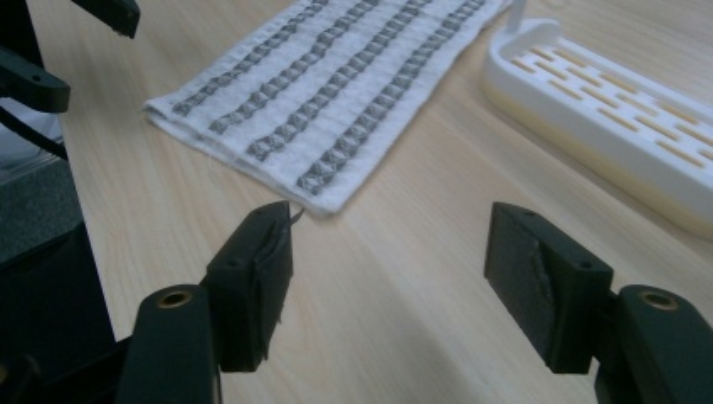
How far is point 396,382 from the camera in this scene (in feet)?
0.44

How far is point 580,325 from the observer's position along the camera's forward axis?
0.232 ft

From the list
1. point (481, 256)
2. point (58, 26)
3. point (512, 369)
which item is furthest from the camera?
point (58, 26)

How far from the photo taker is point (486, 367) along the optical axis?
137mm

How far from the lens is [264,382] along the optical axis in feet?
0.45

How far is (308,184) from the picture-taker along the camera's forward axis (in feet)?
0.62

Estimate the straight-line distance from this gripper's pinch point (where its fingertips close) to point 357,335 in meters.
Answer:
0.06

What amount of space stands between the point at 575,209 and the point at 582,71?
0.310 ft

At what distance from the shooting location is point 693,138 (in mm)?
180

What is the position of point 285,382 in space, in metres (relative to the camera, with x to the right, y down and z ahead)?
(-0.027, 0.068, 0.138)

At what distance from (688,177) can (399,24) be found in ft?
0.65

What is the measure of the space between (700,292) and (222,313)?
0.18 m

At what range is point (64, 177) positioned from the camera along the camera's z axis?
3.448ft

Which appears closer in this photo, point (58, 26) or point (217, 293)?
point (217, 293)

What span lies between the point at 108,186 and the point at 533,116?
23.6cm

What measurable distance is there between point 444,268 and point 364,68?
14.4 centimetres

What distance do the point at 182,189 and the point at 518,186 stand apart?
0.573 ft

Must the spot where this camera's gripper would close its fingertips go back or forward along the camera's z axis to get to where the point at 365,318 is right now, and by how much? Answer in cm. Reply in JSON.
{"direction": "forward", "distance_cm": 3.7}

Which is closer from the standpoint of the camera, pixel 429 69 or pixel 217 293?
pixel 217 293

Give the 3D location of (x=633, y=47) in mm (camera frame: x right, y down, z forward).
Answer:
(186, -103, 243)

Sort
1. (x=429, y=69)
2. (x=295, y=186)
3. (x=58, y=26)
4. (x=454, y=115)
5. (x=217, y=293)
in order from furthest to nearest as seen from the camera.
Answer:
(x=58, y=26)
(x=429, y=69)
(x=454, y=115)
(x=295, y=186)
(x=217, y=293)

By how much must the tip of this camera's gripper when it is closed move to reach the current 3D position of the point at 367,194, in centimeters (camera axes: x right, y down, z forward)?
(-0.3, -1.0, 7.3)

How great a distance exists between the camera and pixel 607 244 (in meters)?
0.16

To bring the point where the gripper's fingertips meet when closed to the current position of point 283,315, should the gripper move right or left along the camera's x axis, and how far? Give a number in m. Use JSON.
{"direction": "left", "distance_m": 0.039}

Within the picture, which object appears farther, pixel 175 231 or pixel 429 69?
pixel 429 69

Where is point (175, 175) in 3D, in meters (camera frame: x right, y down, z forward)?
(-0.099, -0.014, 0.200)

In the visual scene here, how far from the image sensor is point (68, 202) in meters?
1.00
